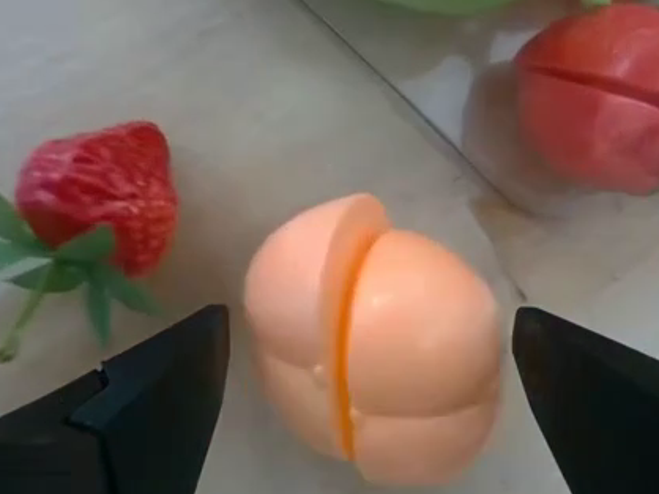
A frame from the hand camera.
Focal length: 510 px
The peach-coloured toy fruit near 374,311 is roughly 6 centimetres across.
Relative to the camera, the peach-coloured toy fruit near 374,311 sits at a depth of 9 centimetres.
